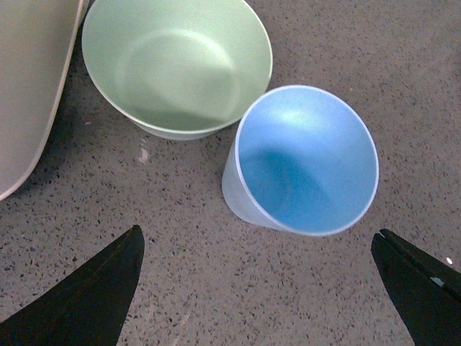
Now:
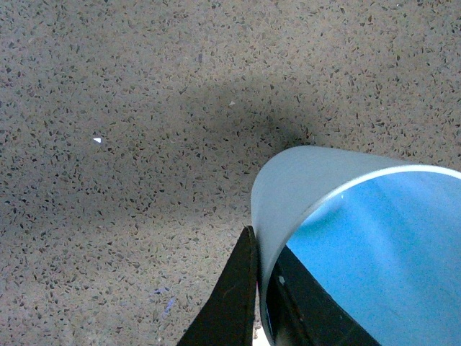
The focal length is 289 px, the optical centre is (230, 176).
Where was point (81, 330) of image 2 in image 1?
out of view
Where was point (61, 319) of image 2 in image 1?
out of view
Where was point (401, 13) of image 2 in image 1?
out of view
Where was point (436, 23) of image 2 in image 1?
out of view
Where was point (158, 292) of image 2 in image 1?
out of view
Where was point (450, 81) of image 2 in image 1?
out of view
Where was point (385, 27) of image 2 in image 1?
out of view
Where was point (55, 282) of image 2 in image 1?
out of view
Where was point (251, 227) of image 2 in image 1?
on the gripper
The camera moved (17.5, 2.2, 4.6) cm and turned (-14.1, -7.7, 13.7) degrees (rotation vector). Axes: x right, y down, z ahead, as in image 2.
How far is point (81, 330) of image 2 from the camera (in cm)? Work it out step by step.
In image 1: out of view, so can't triangulate
Depth by eye ≈ 15.9 cm
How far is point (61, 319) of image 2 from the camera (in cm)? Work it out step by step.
In image 1: out of view, so can't triangulate
Depth by eye ≈ 15.9 cm
